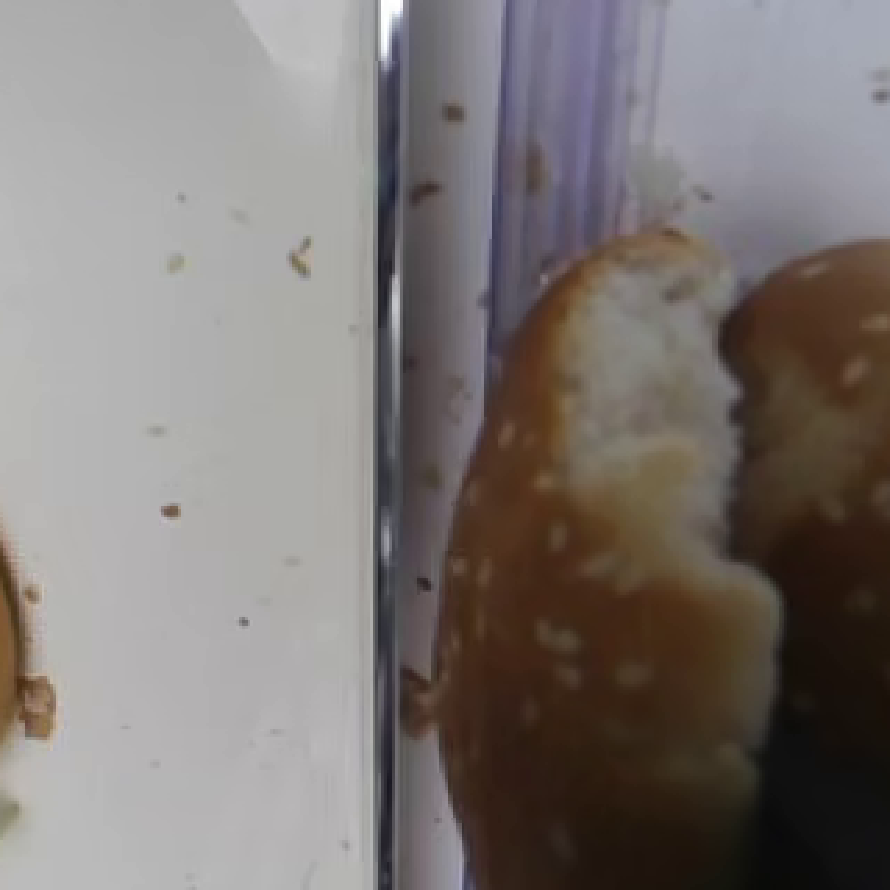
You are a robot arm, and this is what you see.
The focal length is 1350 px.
L/R of the sesame bun halves @ (x=821, y=660) w.r.t. gripper = right
gripper-frame up/down to the sesame bun halves @ (x=821, y=660) = up: 18 millimeters
